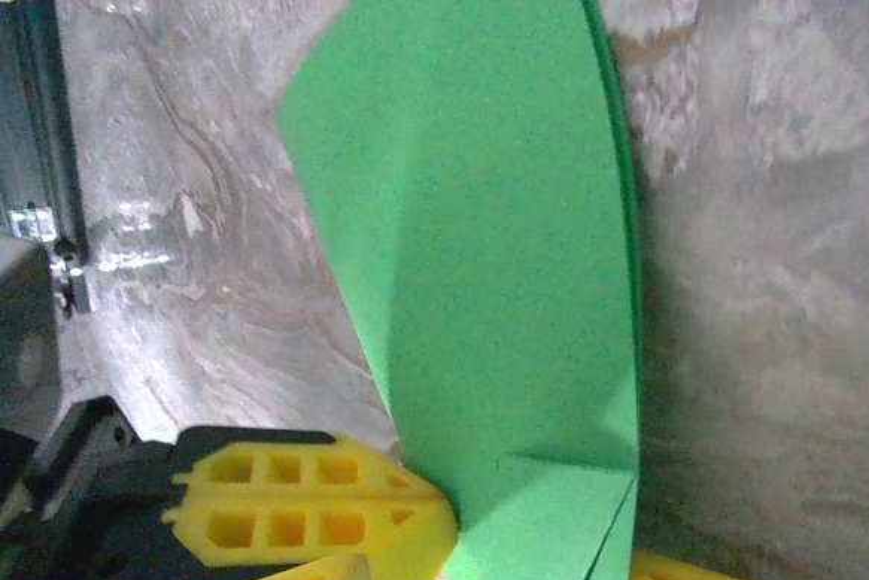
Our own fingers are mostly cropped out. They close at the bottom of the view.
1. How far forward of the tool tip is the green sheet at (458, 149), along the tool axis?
0.047 m along the approach axis.
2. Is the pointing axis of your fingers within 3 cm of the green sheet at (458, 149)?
Nope
